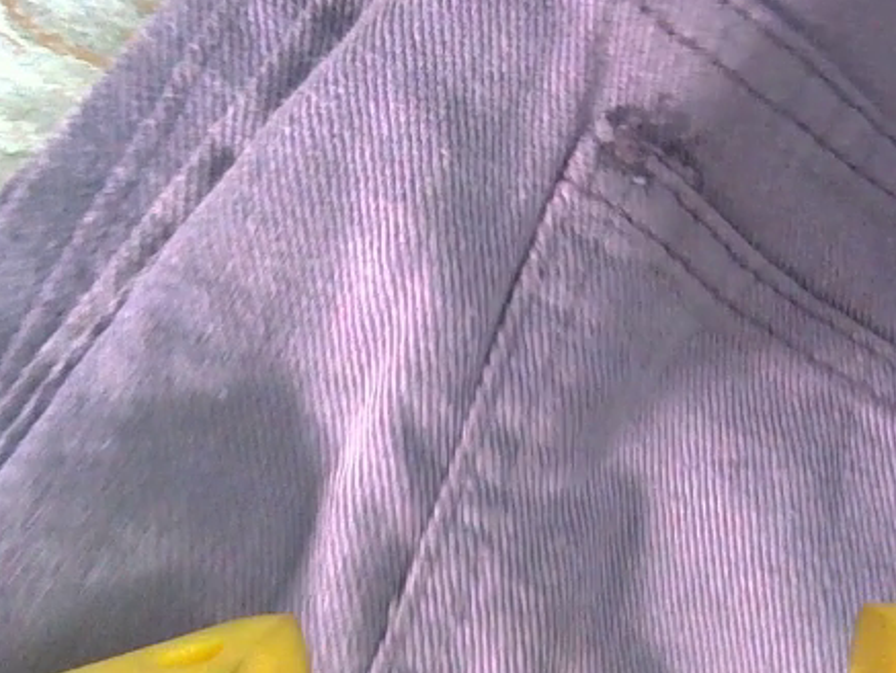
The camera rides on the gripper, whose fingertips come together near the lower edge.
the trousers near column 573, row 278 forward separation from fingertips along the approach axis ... 5.1 centimetres.
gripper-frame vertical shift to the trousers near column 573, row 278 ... Up: 2.7 centimetres.
